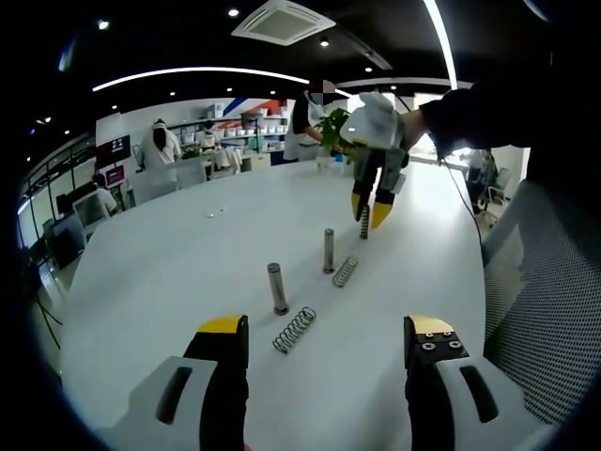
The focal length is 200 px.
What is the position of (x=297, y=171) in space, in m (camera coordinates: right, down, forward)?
(-0.109, -0.325, 1.035)

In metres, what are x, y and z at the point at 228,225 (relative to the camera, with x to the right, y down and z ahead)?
(-0.196, -0.012, 0.408)

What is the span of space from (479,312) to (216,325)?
26.3 centimetres

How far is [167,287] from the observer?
0.699 ft

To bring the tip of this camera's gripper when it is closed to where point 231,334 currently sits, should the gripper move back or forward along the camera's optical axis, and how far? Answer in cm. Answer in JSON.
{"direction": "back", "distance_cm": 3.3}

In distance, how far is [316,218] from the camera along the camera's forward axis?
431 millimetres

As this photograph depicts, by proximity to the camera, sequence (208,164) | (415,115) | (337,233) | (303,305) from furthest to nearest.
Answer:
(208,164) > (337,233) > (415,115) > (303,305)

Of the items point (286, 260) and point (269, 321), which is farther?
point (286, 260)

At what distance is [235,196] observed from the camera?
627 millimetres

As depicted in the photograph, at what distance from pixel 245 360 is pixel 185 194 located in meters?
0.899

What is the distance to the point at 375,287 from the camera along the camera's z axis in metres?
0.226

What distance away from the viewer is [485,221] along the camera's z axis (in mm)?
2200

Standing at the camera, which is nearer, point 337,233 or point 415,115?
point 415,115

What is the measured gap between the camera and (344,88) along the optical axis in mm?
3986

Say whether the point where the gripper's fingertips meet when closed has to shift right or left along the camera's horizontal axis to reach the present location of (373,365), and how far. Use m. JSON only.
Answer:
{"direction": "right", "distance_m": 0.043}

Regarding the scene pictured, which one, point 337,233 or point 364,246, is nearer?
point 364,246

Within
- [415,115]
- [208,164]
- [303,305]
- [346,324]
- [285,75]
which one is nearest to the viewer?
[346,324]

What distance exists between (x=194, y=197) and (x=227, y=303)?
638mm

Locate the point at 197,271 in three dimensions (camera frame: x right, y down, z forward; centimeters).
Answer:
(-18.0, 5.9, 25.4)

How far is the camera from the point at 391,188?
0.272m

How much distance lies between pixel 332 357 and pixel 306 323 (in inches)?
1.80

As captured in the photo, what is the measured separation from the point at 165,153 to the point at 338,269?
2.076 m

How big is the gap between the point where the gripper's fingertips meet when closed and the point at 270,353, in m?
0.073

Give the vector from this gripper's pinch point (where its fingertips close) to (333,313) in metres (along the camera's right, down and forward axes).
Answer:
(0.014, 0.026, 0.077)

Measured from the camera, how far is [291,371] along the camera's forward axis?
131mm

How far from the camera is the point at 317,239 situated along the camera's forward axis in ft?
1.123

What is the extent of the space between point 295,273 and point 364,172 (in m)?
0.188
